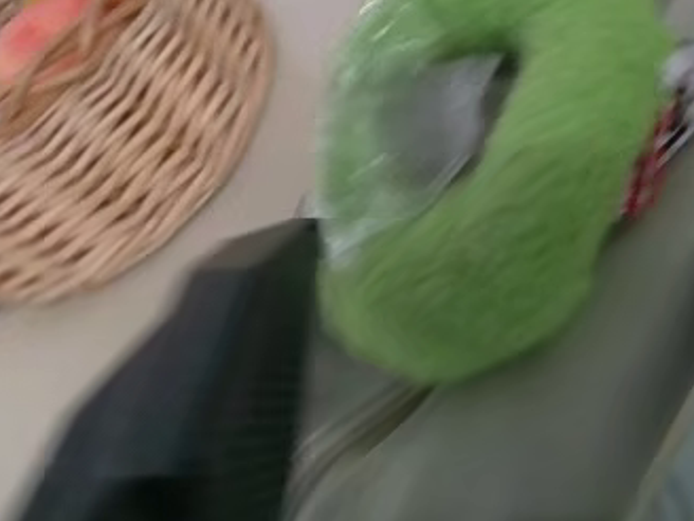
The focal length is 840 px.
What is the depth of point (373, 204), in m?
0.108
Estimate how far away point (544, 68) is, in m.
0.098
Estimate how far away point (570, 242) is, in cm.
9.6
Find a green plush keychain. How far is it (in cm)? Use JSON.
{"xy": [439, 291], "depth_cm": 9.8}
